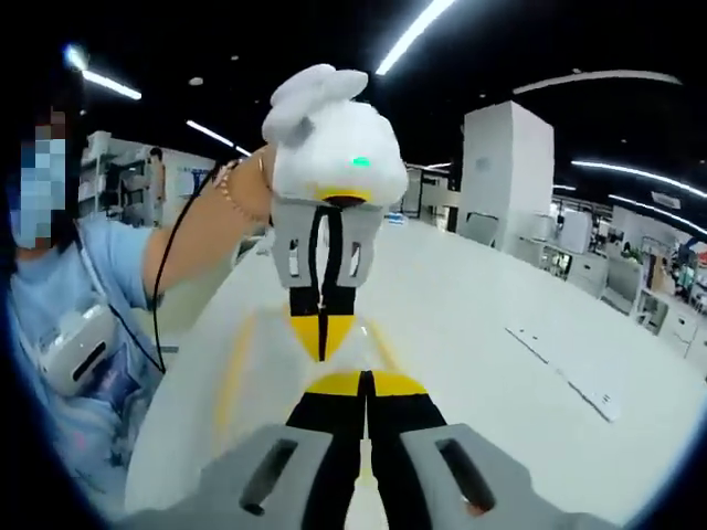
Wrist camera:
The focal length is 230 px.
For this image, is the camera closer to point (528, 352) or not, when compared with point (456, 226)? yes
Does point (223, 307) sit beyond the 90 centimetres mark from the camera? no
Which one is more distant from the lens: point (270, 405) or point (200, 125)? point (200, 125)
